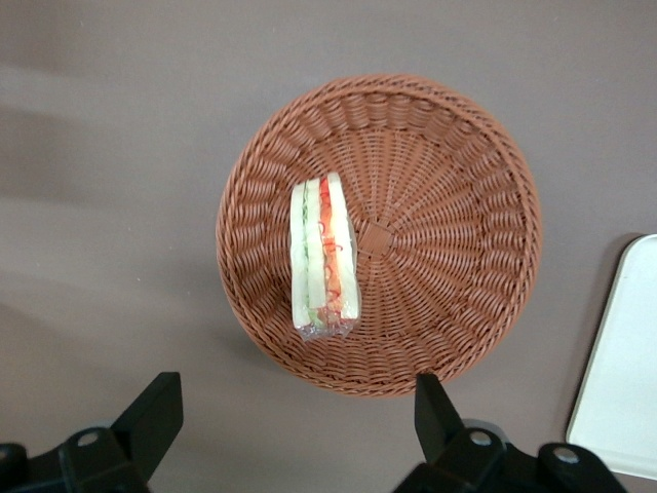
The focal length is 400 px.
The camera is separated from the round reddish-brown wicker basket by 39.1 centimeters.
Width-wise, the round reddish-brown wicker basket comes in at 29.0 centimeters.
